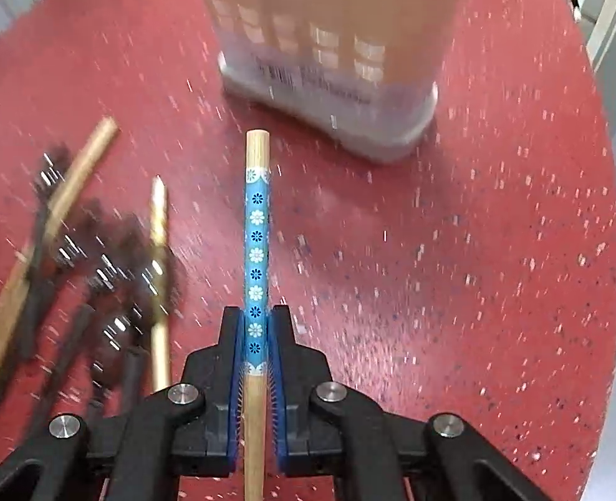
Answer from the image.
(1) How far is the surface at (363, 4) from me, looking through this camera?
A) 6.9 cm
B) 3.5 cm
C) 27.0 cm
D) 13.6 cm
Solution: D
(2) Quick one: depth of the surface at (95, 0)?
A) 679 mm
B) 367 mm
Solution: B
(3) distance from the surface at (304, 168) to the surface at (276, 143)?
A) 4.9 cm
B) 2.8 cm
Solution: B
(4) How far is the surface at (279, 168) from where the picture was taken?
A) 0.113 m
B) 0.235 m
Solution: B
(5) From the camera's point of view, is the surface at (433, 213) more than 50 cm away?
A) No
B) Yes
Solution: A
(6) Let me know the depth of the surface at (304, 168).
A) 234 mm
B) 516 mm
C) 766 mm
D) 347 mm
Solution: A
